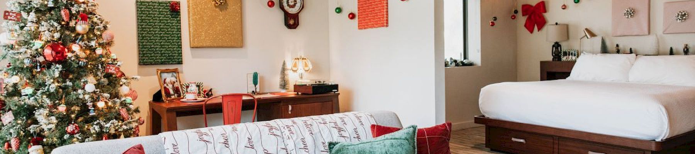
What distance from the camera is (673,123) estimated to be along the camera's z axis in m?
3.91

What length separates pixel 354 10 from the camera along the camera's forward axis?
5789 millimetres

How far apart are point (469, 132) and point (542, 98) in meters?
1.88

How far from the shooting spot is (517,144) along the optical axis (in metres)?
4.90

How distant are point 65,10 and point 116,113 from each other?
31.9 inches

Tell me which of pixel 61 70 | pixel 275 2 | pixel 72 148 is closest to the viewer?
pixel 72 148

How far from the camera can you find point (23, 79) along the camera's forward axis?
3734mm

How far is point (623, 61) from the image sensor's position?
17.9 ft

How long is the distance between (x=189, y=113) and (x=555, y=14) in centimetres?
444

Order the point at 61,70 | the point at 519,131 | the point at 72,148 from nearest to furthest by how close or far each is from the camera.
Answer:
1. the point at 72,148
2. the point at 61,70
3. the point at 519,131

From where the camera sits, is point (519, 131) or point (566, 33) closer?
point (519, 131)

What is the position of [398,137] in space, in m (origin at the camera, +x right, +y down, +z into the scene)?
(0.22, 0.26, 2.43)

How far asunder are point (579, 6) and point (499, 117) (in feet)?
7.63

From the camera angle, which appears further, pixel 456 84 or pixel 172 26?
pixel 456 84

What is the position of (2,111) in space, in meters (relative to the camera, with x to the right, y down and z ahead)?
(-2.31, 0.23, 3.72)

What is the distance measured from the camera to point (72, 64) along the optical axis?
3.86m

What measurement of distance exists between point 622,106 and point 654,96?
225 millimetres

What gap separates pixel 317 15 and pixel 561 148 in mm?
2900

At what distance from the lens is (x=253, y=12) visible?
570cm

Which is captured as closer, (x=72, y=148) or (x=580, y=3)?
(x=72, y=148)

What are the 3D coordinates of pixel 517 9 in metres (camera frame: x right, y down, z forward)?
(2.18, -0.87, 7.11)

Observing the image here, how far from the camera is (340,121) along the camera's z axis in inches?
113

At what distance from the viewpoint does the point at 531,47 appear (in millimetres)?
7090
